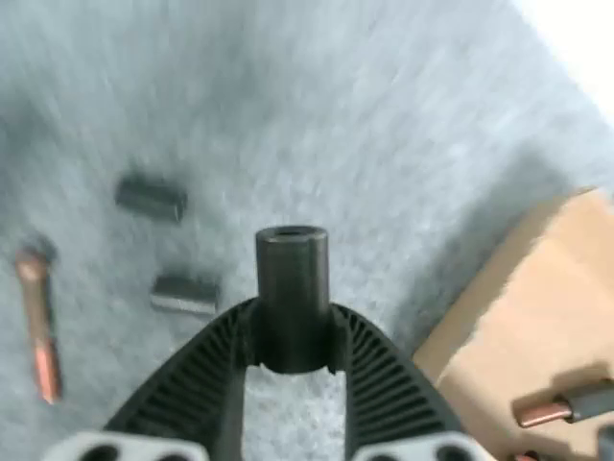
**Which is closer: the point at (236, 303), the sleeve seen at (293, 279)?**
the sleeve seen at (293, 279)

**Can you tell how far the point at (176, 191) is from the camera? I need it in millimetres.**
240 millimetres

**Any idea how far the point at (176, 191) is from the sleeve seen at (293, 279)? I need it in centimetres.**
16.0 centimetres

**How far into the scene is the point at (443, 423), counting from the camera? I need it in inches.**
3.1 inches

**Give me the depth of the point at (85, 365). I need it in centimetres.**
22.7 centimetres

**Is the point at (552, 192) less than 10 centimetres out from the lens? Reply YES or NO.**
NO

